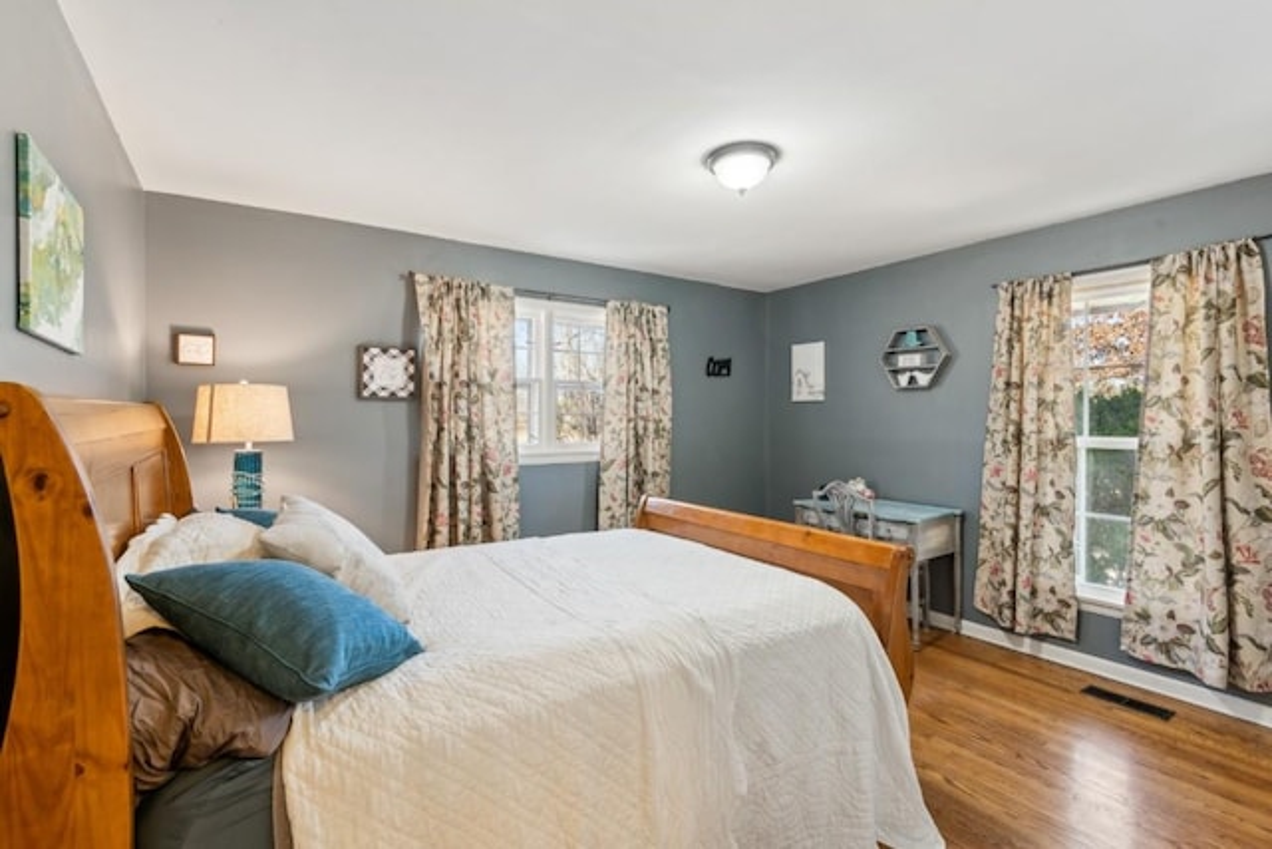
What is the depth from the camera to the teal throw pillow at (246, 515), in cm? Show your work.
Edges: (215, 508), (271, 526)
Real size across the line of sight: about 21.1 cm
Size in pixels = sqrt((271 - 215)^2 + (526 - 508)^2) = 59 px
Focal length: about 600 px
Distance from the camera = focal length * real size / size in pixels = 600 * 21.1 / 59 = 214.6 cm
